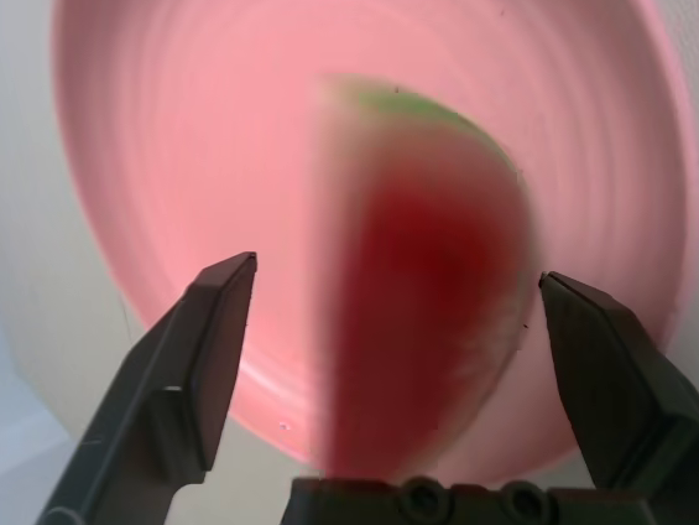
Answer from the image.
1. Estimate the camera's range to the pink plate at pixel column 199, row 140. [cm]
approximately 20.2 cm
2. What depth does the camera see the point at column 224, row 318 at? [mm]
approximately 98 mm
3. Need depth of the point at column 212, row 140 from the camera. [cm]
approximately 19.8 cm
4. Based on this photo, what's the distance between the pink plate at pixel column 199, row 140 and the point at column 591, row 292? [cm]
approximately 16.2 cm
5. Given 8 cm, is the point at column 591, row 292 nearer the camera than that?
no
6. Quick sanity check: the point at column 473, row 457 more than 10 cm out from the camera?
yes
